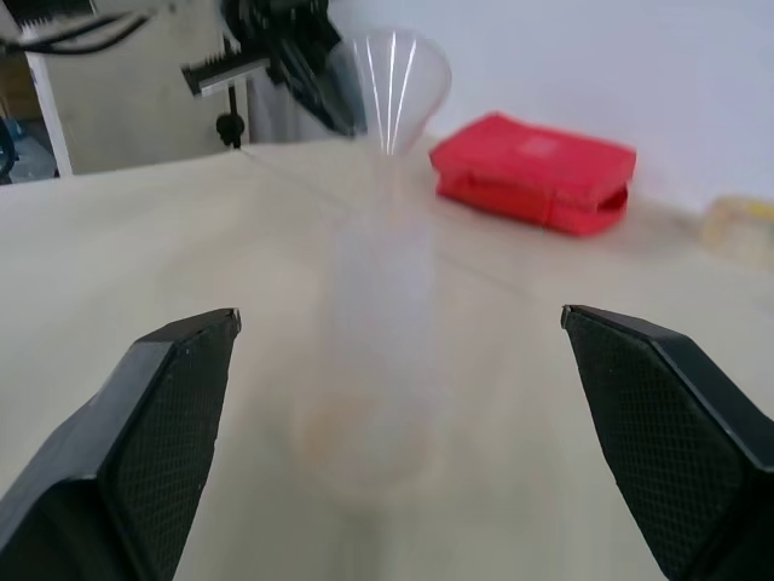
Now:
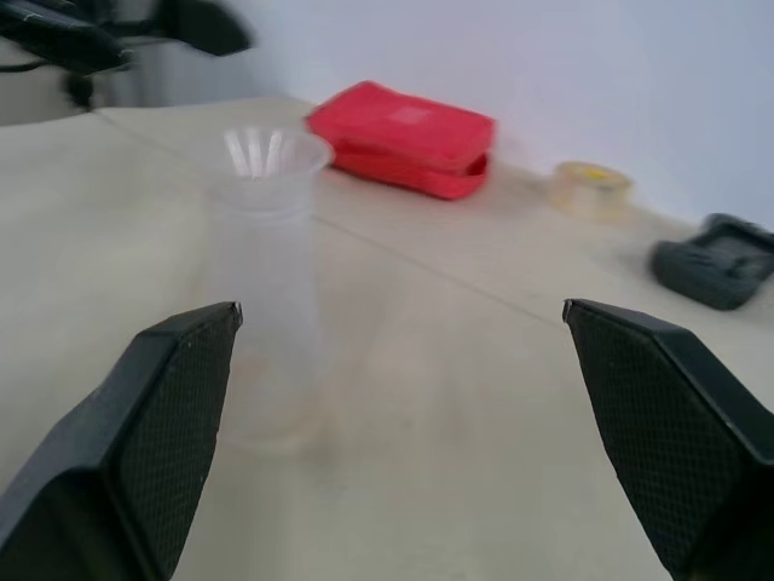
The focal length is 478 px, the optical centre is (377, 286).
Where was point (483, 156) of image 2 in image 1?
[622, 190]
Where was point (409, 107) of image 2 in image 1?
[539, 138]
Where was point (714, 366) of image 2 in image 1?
on the gripper
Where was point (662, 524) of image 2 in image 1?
on the gripper
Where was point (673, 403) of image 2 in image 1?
on the gripper
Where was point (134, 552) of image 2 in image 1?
on the gripper
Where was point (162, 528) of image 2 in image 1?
on the gripper
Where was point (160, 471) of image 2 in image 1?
on the gripper
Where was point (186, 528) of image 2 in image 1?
on the gripper
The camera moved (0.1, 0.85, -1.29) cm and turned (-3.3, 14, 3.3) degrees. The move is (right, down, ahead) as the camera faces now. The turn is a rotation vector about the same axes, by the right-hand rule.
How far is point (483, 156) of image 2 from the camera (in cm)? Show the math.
In image 1: (622, 190)
Lens distortion: small
Without the rotation = (622, 190) rotated by (3.3, -14, -3.3) degrees = (485, 161)
Shift in y = 161 - 156 = 5 px, too small to triangulate
Depth ≈ 61.9 cm
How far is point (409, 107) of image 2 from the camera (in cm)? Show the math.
In image 1: (539, 138)
Lens distortion: small
Without the rotation = (539, 138) rotated by (3.3, -14, -3.3) degrees = (409, 110)
Shift in y = 110 - 107 = 3 px, too small to triangulate
Depth ≈ 69.3 cm
